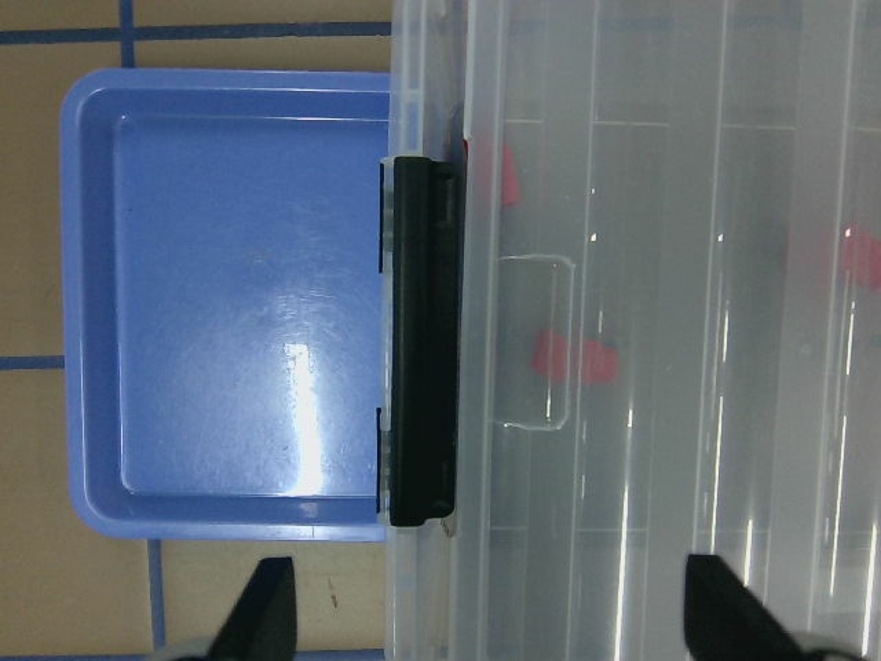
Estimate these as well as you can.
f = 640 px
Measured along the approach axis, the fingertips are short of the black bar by 155 mm.
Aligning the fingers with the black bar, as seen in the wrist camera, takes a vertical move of 39 mm up.
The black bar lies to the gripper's left.
